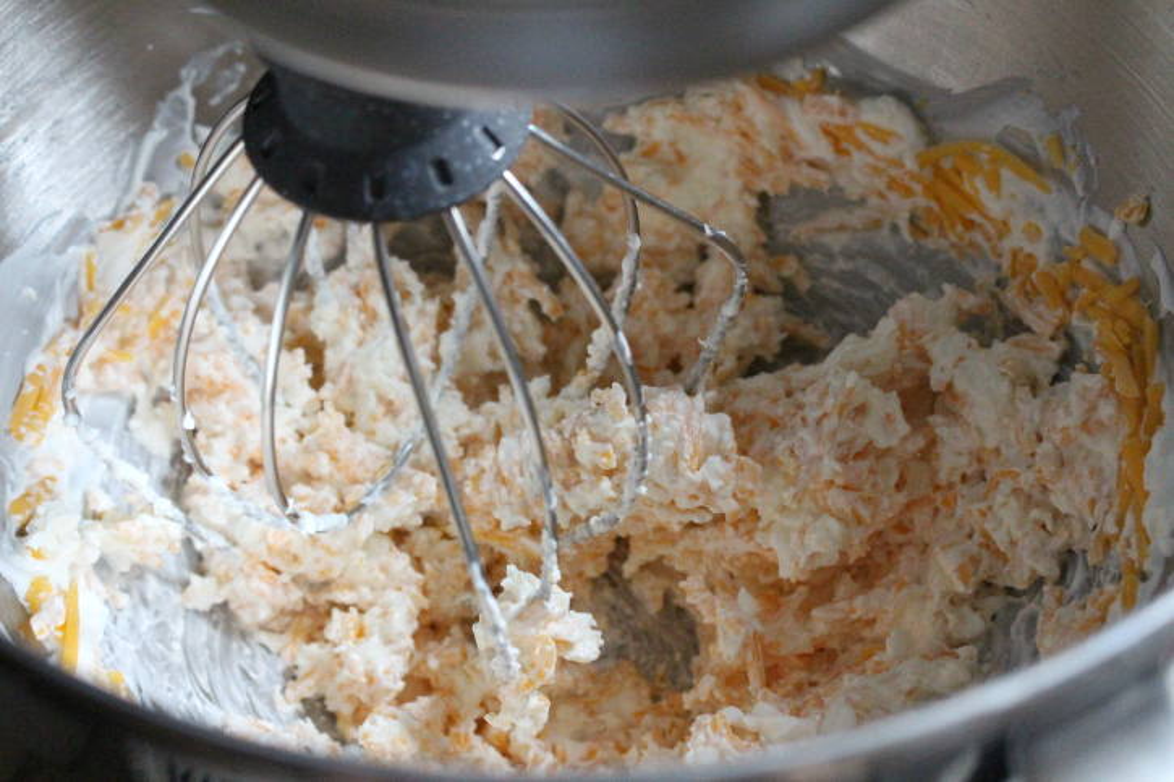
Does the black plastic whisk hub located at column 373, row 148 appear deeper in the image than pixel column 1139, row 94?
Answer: no
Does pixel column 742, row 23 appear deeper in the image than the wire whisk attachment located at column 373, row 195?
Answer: no
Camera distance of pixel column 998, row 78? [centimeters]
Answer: Roughly 44.1 cm from the viewpoint.
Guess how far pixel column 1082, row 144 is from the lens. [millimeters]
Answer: About 424 mm.
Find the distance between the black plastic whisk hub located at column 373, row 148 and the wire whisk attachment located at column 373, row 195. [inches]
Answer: approx 0.4 in
